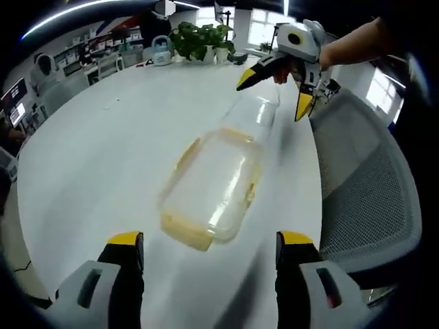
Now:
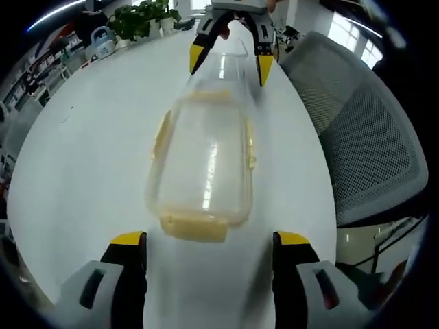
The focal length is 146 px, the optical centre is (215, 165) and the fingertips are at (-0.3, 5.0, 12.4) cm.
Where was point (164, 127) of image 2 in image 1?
[192, 148]
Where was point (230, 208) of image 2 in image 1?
[220, 225]
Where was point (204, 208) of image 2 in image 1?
[200, 219]
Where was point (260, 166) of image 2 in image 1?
[256, 203]
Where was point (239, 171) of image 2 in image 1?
[238, 200]
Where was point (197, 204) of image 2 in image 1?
[195, 214]
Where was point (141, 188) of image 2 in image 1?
[157, 188]
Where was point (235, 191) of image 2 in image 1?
[229, 214]
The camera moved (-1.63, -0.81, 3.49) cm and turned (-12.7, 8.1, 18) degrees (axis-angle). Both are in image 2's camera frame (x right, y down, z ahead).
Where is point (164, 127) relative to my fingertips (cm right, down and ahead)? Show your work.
In image 1: (192, 148)
Lens distortion: small
Corrected for the turn = (192, 148) rotated by (12.7, -8.1, -18) degrees = (159, 125)
Disparity in x = 159 - 164 = -5 px, too small to triangulate
Depth: about 18.7 cm
Right of the camera: about -7.1 cm
Down from the camera: about -5.2 cm
Offset = (right, down, depth) - fingertips = (-7.1, -5.2, 18.7) - (-0.3, 5.0, 12.4) = (-6.8, -10.2, 6.3) cm
Is that point where the fingertips would close? no
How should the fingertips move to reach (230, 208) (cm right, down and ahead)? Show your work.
In image 1: (220, 225)
Lens distortion: too large to triangulate
Depth: about 14.1 cm
Right of the camera = (x - centre x) * depth / focal length = (230 - 215) * 14.1 / 146 = 1.4 cm
Down from the camera = (y - centre y) * depth / focal length = (208 - 165) * 14.1 / 146 = 4.2 cm
Offset = (right, down, depth) - fingertips = (1.4, 4.2, 14.1) - (-0.3, 5.0, 12.4) = (1.7, -0.8, 1.7) cm
Is that point where the fingertips would close? no
